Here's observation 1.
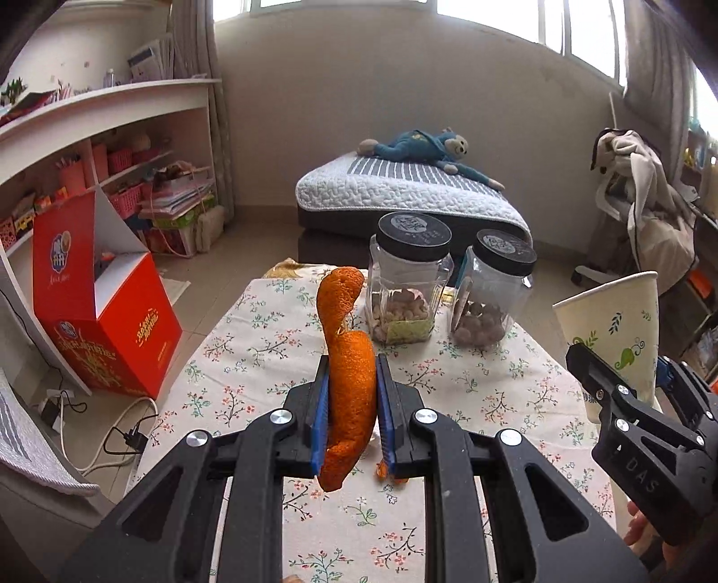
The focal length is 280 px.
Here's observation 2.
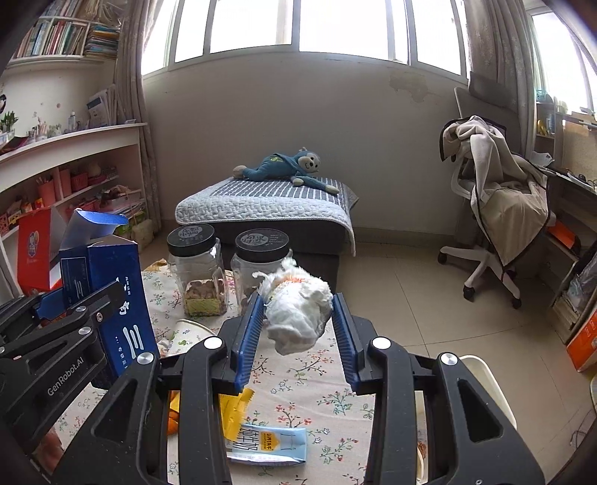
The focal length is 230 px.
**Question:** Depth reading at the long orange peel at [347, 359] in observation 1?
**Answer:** 10.5 centimeters.

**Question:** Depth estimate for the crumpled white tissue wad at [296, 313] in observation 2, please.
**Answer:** 10.2 centimeters.

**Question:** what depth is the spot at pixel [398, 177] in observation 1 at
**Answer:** 62.7 centimeters.

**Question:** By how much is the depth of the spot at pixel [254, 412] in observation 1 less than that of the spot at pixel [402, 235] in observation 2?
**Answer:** 98.1 centimeters.

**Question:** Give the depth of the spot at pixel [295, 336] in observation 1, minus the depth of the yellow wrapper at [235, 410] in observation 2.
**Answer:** 17.7 centimeters.

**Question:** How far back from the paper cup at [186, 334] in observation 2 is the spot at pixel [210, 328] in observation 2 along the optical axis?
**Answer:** 8.1 centimeters.

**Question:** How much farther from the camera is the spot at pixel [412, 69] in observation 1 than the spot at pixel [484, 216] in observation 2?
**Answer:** 15.7 centimeters.

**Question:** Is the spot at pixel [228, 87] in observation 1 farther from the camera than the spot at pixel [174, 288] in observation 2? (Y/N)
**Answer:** Y.

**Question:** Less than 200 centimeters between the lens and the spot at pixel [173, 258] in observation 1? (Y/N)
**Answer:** Y.

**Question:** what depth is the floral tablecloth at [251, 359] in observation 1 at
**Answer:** 35.6 centimeters.

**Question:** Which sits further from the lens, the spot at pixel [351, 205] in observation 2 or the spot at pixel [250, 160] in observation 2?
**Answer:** The spot at pixel [250, 160] in observation 2.

